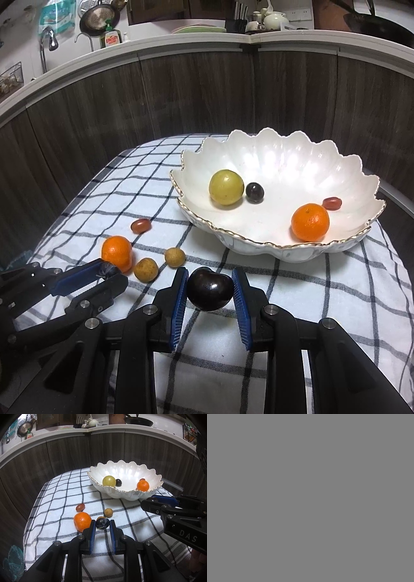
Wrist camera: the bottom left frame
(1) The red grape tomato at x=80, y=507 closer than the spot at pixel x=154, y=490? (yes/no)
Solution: No
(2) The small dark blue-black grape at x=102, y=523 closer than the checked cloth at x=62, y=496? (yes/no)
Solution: Yes
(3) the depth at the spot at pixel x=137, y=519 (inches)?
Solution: 7.4 inches
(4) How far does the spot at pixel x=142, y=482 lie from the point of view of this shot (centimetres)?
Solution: 24.0 centimetres
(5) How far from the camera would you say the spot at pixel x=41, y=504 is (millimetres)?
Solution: 239 millimetres
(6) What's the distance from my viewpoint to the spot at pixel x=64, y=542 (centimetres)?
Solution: 14.7 centimetres
